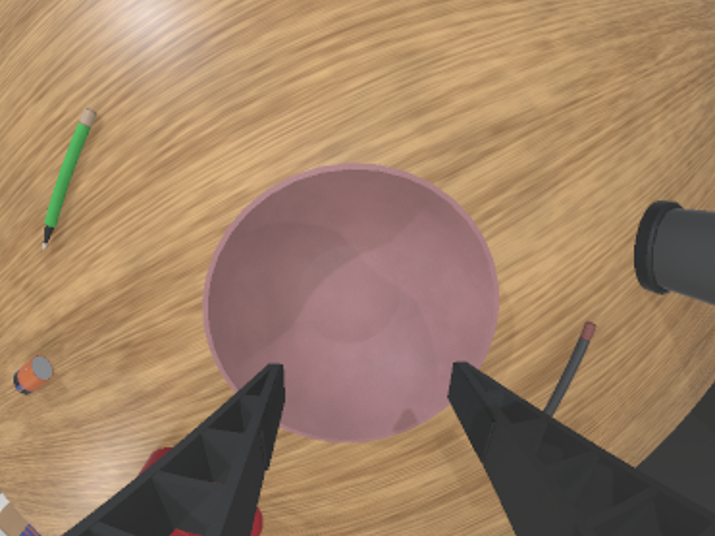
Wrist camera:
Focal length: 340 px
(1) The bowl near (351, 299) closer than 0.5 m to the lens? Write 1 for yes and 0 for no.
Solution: 1
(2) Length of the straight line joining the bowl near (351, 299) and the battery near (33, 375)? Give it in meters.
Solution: 0.290 m
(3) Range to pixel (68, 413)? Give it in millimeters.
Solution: 227 mm
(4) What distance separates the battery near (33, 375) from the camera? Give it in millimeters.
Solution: 190 mm
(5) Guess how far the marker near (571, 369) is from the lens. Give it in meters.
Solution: 0.247 m
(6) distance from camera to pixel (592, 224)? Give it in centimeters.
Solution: 23.1 cm
